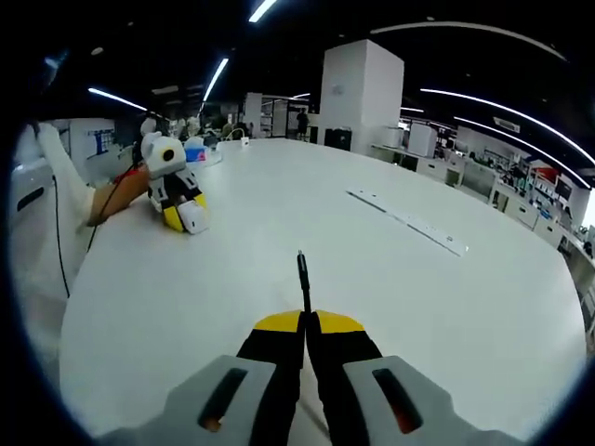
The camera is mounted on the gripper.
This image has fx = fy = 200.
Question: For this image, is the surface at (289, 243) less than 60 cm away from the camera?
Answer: Yep

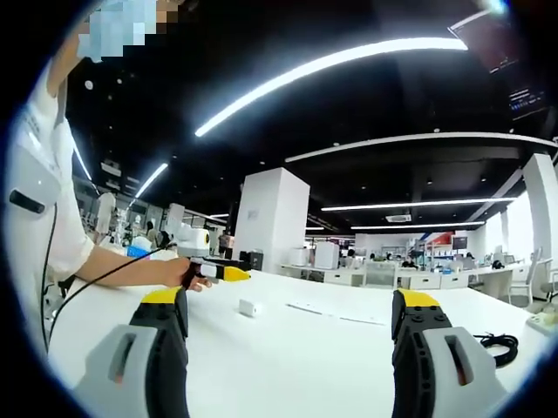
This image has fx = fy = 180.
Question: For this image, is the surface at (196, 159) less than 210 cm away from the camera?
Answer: Nope

